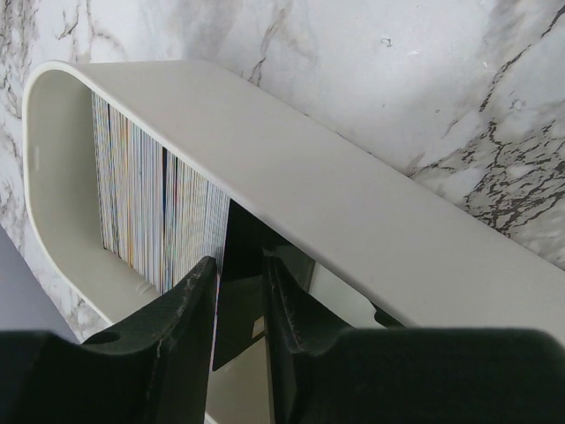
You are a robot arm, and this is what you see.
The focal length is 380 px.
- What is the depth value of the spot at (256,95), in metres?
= 0.162
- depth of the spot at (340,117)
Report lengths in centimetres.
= 16.3
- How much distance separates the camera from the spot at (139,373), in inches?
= 2.0
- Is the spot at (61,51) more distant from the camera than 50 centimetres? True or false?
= false
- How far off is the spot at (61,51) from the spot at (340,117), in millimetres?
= 197
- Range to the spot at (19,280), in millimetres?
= 416
